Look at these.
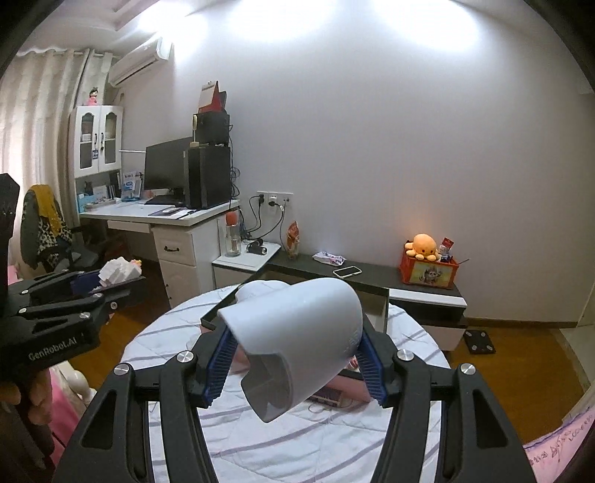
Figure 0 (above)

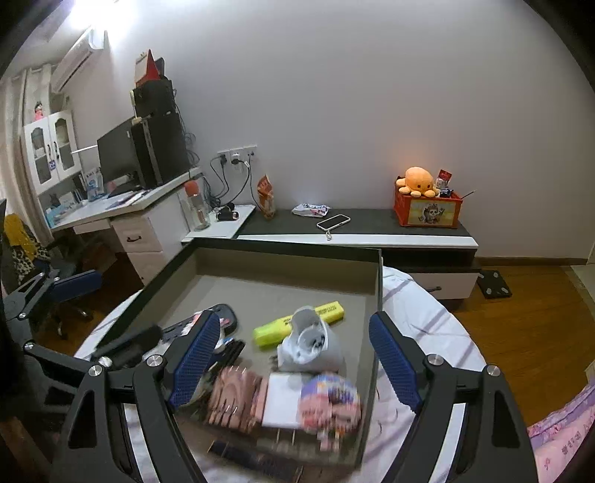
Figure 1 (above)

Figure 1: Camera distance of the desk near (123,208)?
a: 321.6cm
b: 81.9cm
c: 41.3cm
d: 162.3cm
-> b
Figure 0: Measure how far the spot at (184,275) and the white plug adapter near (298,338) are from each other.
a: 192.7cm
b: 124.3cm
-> b
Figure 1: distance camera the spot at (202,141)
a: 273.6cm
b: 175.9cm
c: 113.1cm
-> c
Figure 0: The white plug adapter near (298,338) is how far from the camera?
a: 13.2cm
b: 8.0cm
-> b
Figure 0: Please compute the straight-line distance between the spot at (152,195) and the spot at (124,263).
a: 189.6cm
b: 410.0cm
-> a
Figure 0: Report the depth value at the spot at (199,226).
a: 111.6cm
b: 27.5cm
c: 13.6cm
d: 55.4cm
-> a
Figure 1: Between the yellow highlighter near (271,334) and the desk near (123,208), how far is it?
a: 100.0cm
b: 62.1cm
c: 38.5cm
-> a
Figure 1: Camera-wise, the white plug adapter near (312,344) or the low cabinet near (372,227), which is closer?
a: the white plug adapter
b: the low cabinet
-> a
